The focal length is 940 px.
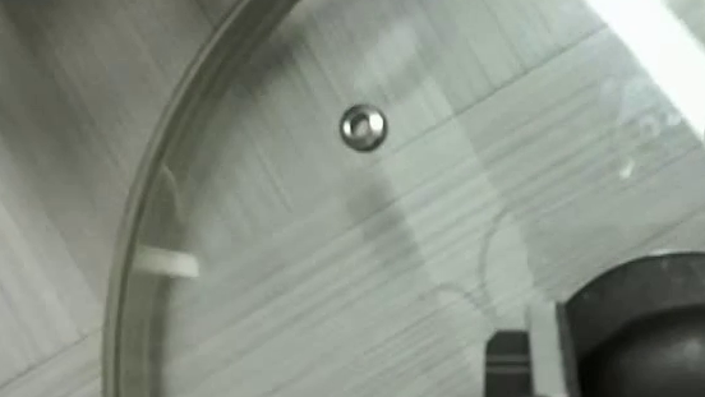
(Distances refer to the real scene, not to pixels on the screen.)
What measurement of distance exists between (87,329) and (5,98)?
2.37 inches

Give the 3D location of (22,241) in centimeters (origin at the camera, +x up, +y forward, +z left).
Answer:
(-1.1, 24.9, 7.9)

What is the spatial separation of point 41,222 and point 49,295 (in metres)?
0.018

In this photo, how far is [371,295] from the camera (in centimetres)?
22.2

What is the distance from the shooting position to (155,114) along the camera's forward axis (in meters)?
0.242

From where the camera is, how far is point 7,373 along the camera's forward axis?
9.78 inches

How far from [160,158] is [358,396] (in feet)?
0.232

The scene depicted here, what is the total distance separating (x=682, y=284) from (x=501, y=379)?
0.038m

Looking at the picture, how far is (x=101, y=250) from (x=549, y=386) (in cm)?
14.4

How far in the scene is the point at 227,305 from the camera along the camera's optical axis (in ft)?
0.751

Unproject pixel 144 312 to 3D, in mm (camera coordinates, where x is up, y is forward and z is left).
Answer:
(-25, 213, 44)

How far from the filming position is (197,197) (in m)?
0.220

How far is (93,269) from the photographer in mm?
244

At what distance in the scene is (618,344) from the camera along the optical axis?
14.4cm

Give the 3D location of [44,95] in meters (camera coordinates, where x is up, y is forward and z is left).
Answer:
(0.025, 0.249, 0.074)

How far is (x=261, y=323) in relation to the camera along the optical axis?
229 mm

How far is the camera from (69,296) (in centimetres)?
24.5
